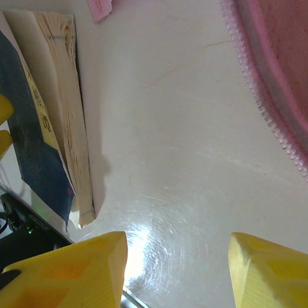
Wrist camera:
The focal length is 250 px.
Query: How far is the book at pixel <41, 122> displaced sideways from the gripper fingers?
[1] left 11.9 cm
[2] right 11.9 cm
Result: [1]
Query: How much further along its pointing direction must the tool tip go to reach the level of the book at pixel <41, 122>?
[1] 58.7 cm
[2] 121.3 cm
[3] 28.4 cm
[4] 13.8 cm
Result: [4]
